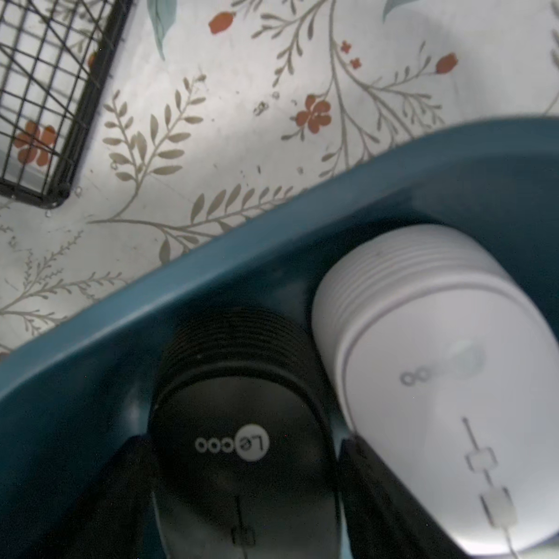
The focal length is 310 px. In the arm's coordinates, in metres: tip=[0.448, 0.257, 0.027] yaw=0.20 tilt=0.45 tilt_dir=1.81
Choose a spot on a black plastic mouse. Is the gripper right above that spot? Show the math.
Black plastic mouse: at (239, 427)
Spot straight below the gripper: (251, 452)
Offset right in the image: about -0.003 m
Offset up in the image: about 0.014 m
Image right, in the arm's axes = (cos(yaw), sin(yaw)) = (cos(0.20), sin(0.20)) = (0.980, 0.199)
Image up, in the arm's axes = (-sin(yaw), cos(yaw)) = (-0.199, 0.980)
Move = offset right * image right + offset up * image up = -0.003 * (0.980, 0.199) + 0.014 * (-0.199, 0.980) = (-0.006, 0.013) m
Target = tip + move = (0.448, 0.257) + (-0.006, 0.013) = (0.442, 0.270) m
Distance to move = sqrt((-0.006)^2 + 0.013^2) = 0.014 m
Lined up (within 0.02 m)? 0.014 < 0.02, so yes
